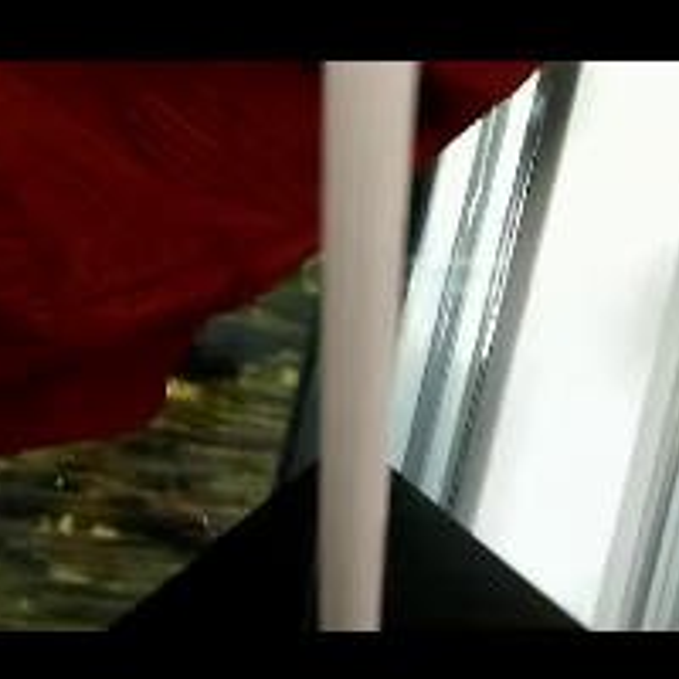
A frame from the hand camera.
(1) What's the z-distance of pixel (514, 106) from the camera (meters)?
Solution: 0.289 meters
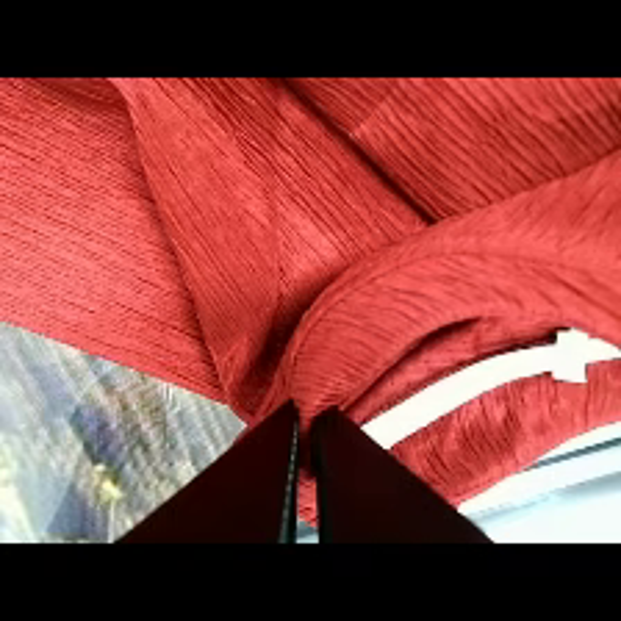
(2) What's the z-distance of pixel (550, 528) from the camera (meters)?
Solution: 0.271 meters
